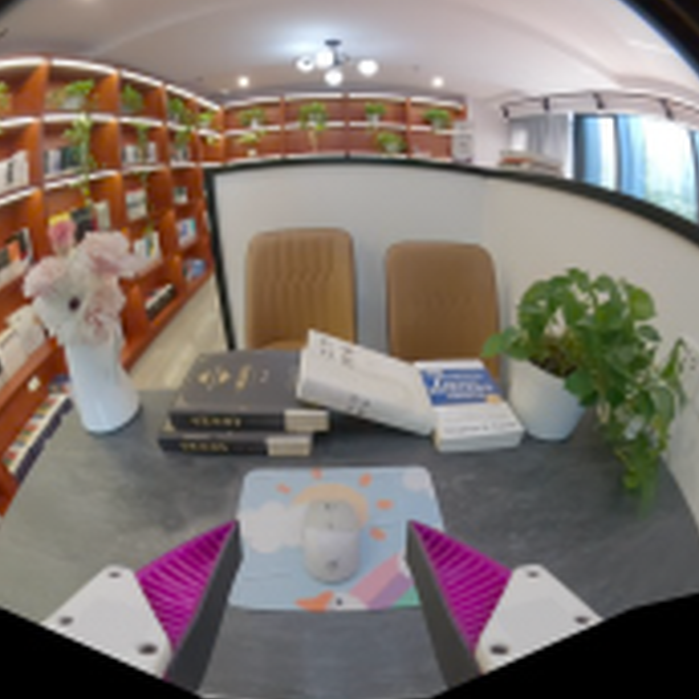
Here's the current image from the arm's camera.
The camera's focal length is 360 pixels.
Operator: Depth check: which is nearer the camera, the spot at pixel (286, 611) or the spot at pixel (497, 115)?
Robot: spot at pixel (286, 611)
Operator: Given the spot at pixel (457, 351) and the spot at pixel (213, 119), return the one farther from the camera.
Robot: spot at pixel (213, 119)
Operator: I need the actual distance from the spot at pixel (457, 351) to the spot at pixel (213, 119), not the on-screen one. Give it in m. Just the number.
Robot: 4.1
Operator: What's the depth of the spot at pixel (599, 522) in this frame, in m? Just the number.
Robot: 0.4
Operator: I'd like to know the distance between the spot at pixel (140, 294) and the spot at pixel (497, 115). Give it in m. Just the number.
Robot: 4.4
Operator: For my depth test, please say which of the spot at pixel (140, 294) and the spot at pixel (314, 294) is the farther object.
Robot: spot at pixel (140, 294)
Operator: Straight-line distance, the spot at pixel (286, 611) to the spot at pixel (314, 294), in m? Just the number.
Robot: 1.2
